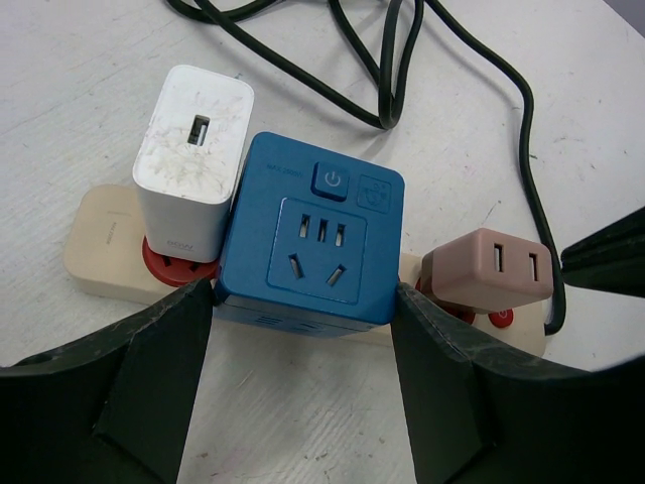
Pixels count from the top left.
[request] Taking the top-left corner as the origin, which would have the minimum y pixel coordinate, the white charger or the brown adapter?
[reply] the white charger
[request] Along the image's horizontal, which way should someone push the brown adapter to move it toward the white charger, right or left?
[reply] left
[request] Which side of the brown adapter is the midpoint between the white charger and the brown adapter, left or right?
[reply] left
